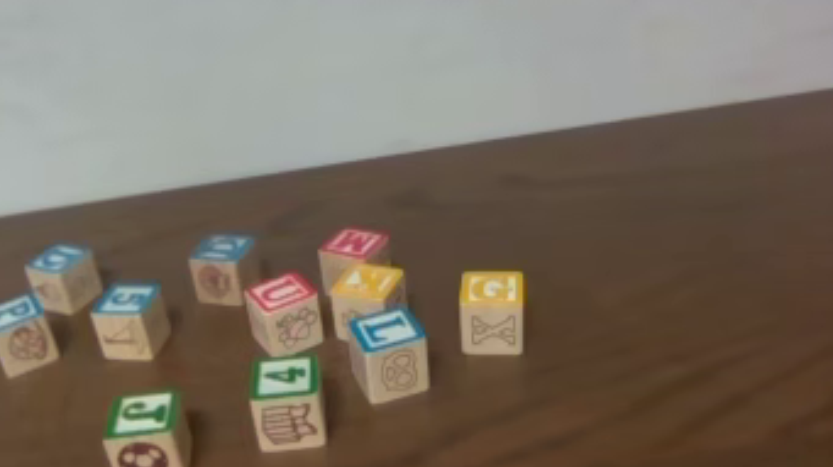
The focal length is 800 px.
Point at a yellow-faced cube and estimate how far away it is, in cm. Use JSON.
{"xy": [494, 292], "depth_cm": 38.7}
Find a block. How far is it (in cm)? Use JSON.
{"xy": [147, 426], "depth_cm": 33.5}
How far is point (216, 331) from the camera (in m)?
0.444
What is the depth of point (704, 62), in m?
0.615
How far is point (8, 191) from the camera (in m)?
0.612
